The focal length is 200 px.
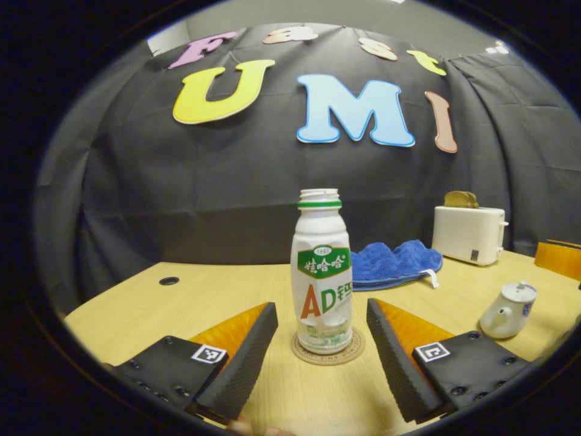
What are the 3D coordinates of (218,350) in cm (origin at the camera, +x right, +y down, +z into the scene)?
(-4.0, 7.5, 7.1)

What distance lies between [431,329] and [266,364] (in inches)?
7.43

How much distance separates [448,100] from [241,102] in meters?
0.915

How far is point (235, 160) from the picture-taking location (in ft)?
1.630

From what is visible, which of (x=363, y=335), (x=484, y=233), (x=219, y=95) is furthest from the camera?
(x=219, y=95)

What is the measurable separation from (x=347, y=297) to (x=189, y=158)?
1.839 ft

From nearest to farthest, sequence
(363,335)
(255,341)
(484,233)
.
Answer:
(255,341)
(363,335)
(484,233)

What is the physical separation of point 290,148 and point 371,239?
0.374 meters

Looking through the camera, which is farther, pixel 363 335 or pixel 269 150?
pixel 269 150

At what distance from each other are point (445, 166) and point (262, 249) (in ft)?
2.346

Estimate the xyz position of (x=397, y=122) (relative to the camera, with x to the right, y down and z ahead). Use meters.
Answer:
(0.346, -0.374, 0.501)

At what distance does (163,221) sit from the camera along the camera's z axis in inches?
19.58

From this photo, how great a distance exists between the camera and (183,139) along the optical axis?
1.602 ft

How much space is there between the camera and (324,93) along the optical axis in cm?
49.5

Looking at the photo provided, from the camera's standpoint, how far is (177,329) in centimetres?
21.8

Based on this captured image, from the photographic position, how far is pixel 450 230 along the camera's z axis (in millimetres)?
421

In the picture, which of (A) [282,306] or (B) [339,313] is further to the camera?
(A) [282,306]

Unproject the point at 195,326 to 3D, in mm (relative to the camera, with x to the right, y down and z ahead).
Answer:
(-159, 191, 234)

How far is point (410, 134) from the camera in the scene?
50.5 cm

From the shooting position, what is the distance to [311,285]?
152 mm

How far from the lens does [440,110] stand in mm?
505

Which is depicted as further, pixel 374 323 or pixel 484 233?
pixel 484 233

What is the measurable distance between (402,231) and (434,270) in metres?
0.210
